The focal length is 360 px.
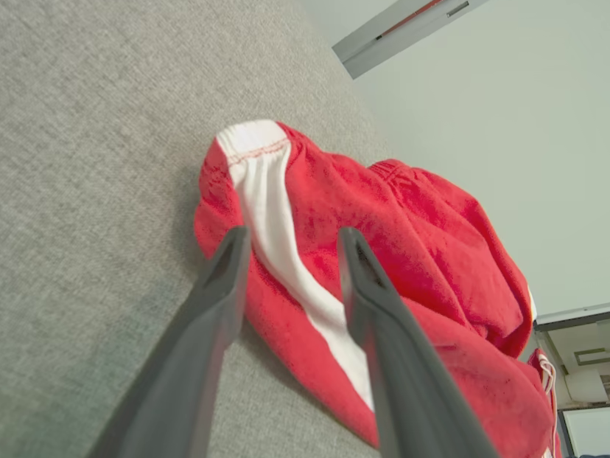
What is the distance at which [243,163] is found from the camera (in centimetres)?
11.9

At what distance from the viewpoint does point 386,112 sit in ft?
2.42

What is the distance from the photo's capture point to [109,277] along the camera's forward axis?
0.340ft

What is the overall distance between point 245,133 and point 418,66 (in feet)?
2.12

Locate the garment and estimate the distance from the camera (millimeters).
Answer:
(423, 259), 171 millimeters

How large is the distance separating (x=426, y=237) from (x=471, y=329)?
0.183 ft

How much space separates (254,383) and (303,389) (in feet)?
0.10

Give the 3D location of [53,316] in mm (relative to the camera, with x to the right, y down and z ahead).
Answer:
(-67, 23, 90)

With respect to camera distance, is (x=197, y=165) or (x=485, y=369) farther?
(x=485, y=369)

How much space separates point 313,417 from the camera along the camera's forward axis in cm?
15.7

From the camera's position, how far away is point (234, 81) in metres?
0.18

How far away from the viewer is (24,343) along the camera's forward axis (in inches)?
3.31

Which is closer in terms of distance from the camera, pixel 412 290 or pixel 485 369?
pixel 412 290

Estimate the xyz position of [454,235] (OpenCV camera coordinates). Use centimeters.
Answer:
(9.1, 0.4, 22.6)

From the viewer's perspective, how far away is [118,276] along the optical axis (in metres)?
0.11

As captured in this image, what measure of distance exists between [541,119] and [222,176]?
2.589 feet

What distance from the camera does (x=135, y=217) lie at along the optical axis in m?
0.11

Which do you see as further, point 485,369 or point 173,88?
point 485,369
